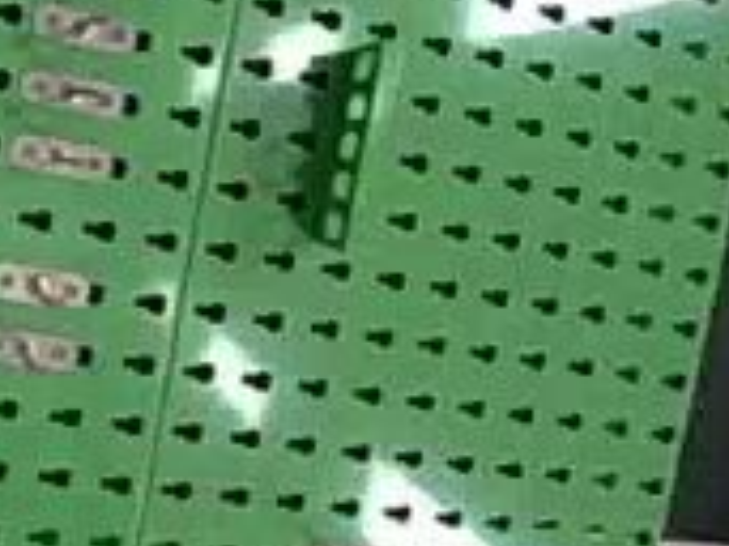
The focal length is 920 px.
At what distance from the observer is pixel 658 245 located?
0.87 metres

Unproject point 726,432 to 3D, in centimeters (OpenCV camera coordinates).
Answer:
(62.2, 27.7, 178.7)

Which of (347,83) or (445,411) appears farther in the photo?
(445,411)

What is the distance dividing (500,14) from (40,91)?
38.5 centimetres

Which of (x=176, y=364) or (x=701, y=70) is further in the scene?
(x=701, y=70)

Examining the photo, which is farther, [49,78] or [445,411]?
[445,411]

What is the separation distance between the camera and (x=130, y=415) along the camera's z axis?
27.85 inches

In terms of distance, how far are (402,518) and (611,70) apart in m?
0.42

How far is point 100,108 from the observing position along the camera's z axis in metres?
0.67

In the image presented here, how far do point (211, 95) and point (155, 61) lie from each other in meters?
0.05

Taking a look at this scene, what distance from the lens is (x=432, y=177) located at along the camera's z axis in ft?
2.56

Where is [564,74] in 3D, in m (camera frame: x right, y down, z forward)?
(0.165, -0.170, 0.817)

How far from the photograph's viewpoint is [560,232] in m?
0.83

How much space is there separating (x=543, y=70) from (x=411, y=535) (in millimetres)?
411

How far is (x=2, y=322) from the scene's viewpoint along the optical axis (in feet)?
2.16

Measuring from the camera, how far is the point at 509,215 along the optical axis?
0.81 meters

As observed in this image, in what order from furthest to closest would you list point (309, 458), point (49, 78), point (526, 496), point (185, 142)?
point (526, 496)
point (309, 458)
point (185, 142)
point (49, 78)

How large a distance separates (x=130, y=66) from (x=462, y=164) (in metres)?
0.29

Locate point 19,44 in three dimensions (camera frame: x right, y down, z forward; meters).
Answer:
(-0.255, -0.169, 0.641)

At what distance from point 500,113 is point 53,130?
37.1 centimetres

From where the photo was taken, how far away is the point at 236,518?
75.5 cm

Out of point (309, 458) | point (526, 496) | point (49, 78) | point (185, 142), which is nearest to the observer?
point (49, 78)

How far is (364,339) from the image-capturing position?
77.3 centimetres
